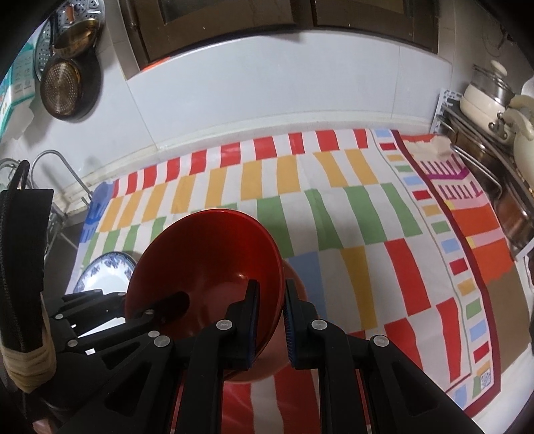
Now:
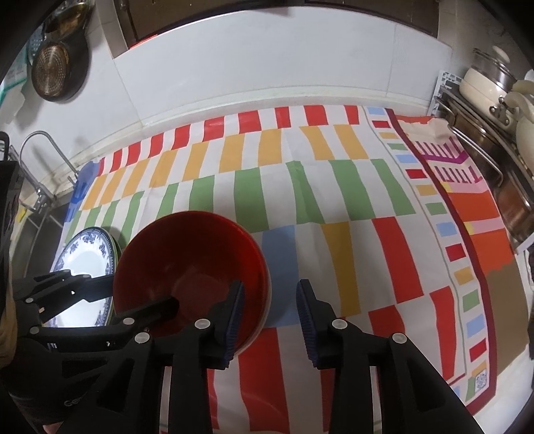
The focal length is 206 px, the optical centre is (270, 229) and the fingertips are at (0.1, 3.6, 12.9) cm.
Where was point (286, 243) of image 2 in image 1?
[311, 268]
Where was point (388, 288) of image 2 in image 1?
[400, 303]
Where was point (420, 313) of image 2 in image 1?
[428, 323]
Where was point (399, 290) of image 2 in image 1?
[410, 304]
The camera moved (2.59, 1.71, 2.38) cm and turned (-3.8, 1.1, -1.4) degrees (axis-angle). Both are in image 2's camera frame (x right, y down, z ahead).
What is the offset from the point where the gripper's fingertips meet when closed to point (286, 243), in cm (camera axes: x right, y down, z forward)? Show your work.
Same point in image 1: (311, 268)
Lens distortion: small
Without the rotation = (311, 268) rotated by (3.8, -1.1, 1.4) degrees = (306, 255)
Disparity in x = 306 - 286 = 20 px
Pixels from centre = 306 - 270 = 36 px
Depth = (focal length * move right - pixels from centre * move ahead) / disparity = (206 * 2.59 - 36 * 2.38) / 20 = (533.54 - 85.68) / 20 = 447.86 / 20 = 22.4 cm
Right of the camera = (x - centre x) * depth / focal length = (286 - 270) * 22.4 / 206 = 1.7 cm
Down from the camera = (y - centre y) * depth / focal length = (243 - 229) * 22.4 / 206 = 1.5 cm
Offset = (right, down, depth) - fingertips = (1.7, 1.5, 22.4) - (0.1, 3.6, 12.9) = (1.6, -2.1, 9.5) cm
Between the fingers? no
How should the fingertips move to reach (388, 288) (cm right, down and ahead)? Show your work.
Same point in image 1: (400, 303)
Lens distortion: too large to triangulate
Depth ~ 18.3 cm
Right of the camera ~ 12.3 cm
Down from the camera ~ 6.2 cm
Offset = (right, down, depth) - fingertips = (12.3, 6.2, 18.3) - (0.1, 3.6, 12.9) = (12.2, 2.6, 5.4) cm
Between the fingers? no
